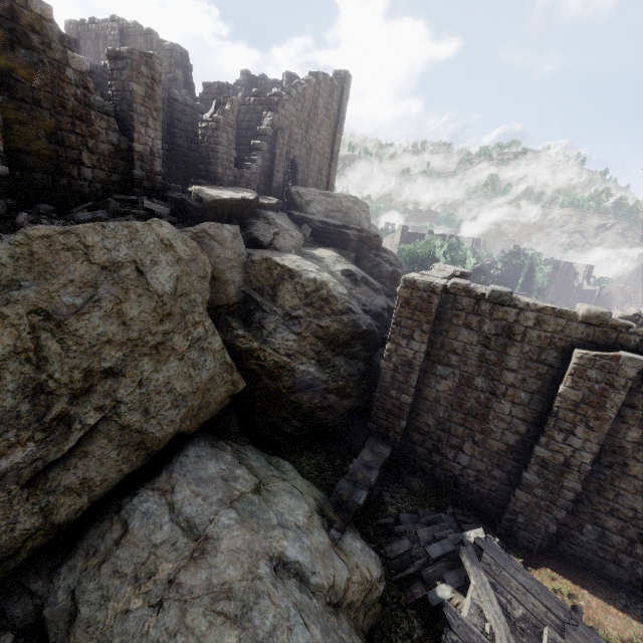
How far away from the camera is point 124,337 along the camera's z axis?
814 cm

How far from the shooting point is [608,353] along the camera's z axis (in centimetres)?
833

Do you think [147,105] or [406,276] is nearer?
[406,276]

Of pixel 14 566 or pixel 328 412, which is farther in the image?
pixel 328 412

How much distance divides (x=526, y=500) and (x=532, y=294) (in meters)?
48.2

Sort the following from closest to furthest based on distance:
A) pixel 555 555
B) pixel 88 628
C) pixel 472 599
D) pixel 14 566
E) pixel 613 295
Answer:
pixel 88 628
pixel 14 566
pixel 472 599
pixel 555 555
pixel 613 295

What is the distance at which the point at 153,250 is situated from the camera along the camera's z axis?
29.9 ft

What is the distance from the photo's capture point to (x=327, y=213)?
2216 cm

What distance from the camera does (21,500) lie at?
625cm

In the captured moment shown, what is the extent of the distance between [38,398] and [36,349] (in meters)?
1.03

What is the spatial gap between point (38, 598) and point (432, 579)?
8564 mm

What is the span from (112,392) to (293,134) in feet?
69.9

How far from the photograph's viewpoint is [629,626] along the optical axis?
8.37 metres

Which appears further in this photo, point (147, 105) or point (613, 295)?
point (613, 295)

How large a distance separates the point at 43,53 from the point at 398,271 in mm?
19235

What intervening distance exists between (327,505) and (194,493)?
3407 mm

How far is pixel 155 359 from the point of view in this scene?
28.1ft

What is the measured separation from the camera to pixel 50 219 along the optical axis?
9445 mm

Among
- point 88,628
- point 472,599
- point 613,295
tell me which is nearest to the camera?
point 88,628

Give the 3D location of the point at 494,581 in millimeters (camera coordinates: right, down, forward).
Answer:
(3997, 5989, 7414)

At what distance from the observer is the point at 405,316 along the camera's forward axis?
10.6 meters

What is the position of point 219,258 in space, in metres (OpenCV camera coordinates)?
(-3.67, -2.26, 11.55)

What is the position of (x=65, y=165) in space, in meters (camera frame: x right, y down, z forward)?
(-8.62, -5.27, 10.84)
